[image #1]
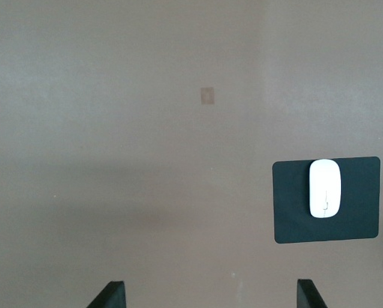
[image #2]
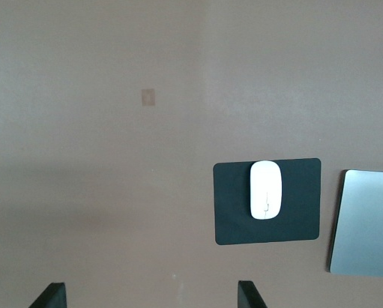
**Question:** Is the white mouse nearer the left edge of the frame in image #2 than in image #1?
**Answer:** yes

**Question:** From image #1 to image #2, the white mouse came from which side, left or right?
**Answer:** right

